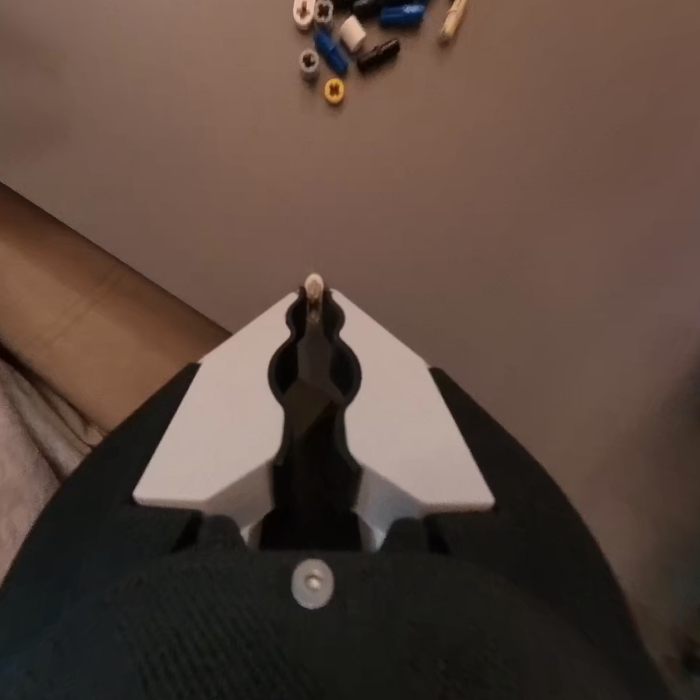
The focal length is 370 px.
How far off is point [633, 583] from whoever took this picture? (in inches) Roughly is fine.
9 in
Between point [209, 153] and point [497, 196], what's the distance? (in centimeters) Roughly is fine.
12 cm
